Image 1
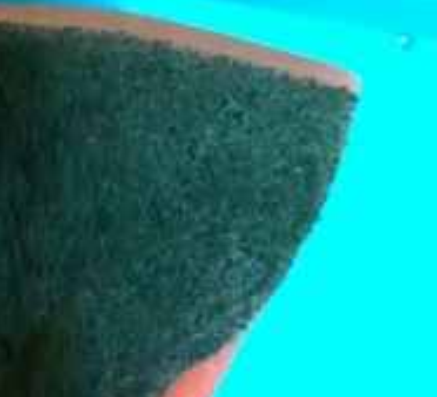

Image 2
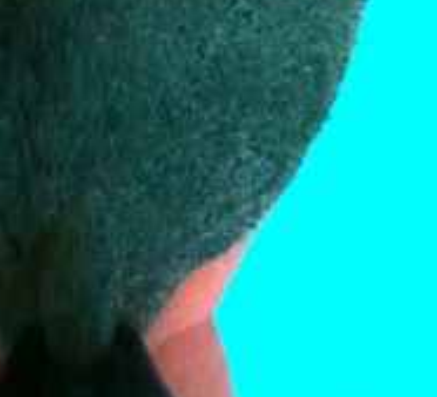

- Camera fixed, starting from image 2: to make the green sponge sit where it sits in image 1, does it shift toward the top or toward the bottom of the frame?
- Toward the bottom
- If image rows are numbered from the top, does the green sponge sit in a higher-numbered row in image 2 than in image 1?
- No
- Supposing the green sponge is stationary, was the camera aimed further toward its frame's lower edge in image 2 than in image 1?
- Yes
